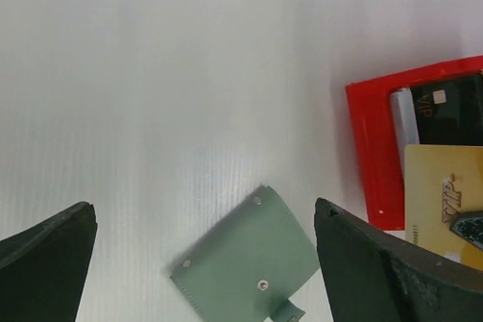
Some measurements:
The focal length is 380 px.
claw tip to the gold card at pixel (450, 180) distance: 0.17 meters
